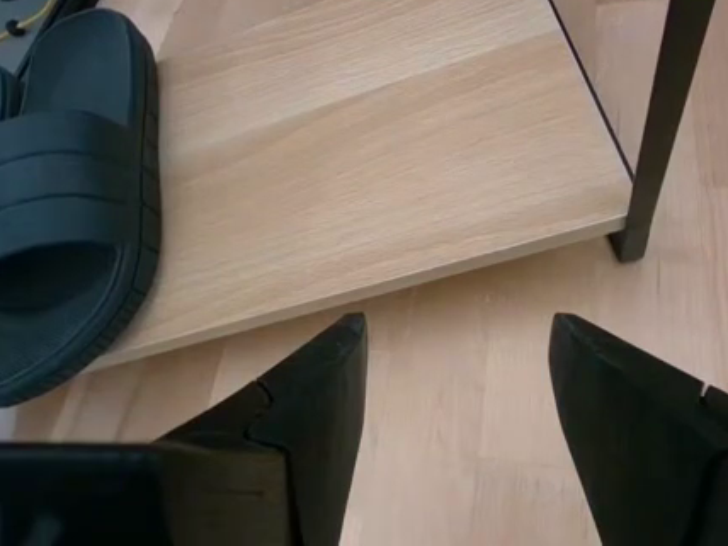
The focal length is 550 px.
Which way is the black slide at <45, 186> from the gripper, left or right? left
Camera distance of the black slide at <45, 186>? [inches] Digits only. 9.7
